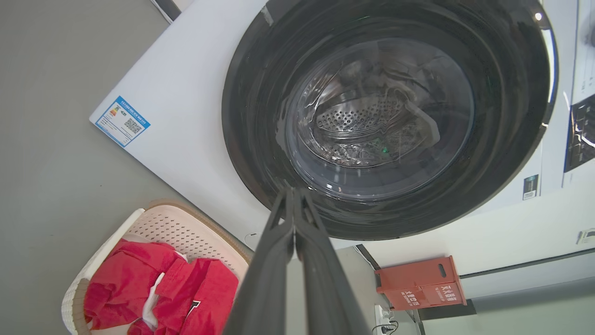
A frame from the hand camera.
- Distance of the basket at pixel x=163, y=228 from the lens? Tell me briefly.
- Close to 41.4 centimetres.
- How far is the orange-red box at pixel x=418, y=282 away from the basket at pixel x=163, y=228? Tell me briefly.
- roughly 146.4 centimetres
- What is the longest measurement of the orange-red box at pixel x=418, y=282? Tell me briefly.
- It's about 46.7 centimetres long.
